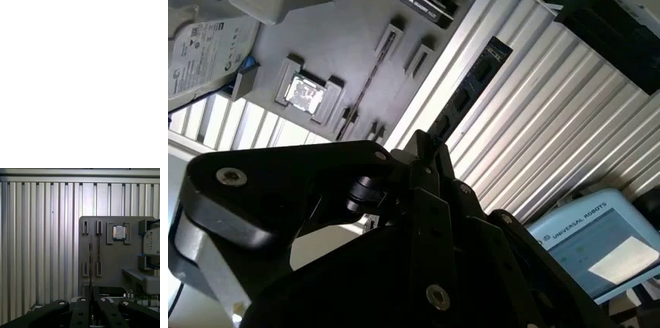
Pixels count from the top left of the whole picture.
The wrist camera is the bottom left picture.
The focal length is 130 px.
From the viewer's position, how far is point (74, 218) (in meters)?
0.359

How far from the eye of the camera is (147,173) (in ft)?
1.169

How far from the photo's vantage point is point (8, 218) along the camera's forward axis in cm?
36.1

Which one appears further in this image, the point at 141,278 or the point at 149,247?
the point at 149,247

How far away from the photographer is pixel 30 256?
361 mm

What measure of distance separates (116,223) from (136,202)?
8.4 centimetres

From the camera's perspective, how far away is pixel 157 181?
1.174 ft

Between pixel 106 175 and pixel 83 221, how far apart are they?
14.5 cm

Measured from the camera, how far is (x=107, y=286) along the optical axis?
1.163ft

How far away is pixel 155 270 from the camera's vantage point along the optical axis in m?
0.364

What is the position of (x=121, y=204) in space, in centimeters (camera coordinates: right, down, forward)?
(11.2, -11.9, 35.9)

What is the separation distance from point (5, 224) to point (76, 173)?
0.783 ft

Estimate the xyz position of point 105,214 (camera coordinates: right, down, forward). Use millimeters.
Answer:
(70, -92, 359)

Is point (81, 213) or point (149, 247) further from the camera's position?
point (81, 213)

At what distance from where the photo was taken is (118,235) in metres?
0.342

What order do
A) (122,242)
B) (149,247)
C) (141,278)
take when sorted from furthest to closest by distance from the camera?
(122,242)
(149,247)
(141,278)

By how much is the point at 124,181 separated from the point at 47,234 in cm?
25.6
